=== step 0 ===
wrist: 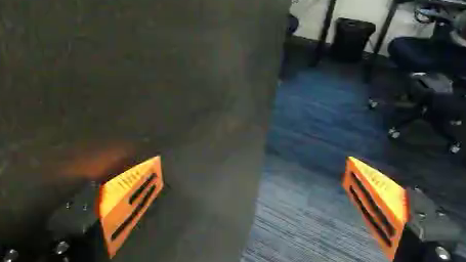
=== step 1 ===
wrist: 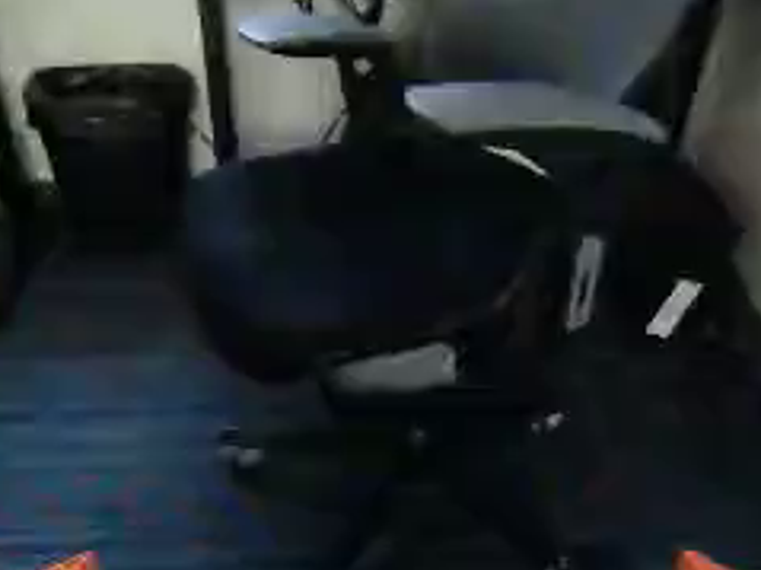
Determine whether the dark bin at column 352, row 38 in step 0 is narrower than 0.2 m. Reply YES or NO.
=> NO
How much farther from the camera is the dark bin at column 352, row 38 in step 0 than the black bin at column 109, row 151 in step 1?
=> 0.71 m
